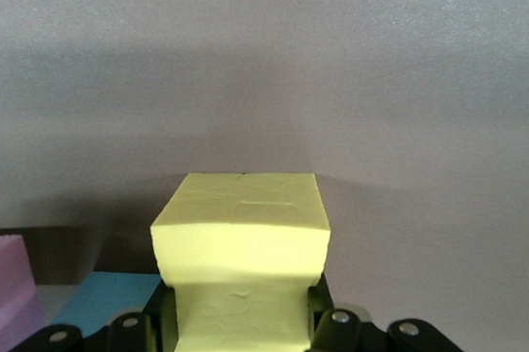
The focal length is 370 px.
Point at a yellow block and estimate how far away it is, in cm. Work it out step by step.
Location: (240, 238)
Edge pixels: (160, 271), (322, 271)
Apparent size = 322 − 160 = 162 px
Physical size ≈ 5.7 cm
Depth = focal length × physical size ÷ apparent size = 370 × 5.7 ÷ 162 = 13.0 cm
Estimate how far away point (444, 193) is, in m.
0.183
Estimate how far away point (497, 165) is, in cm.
17.8
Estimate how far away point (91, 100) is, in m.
0.178
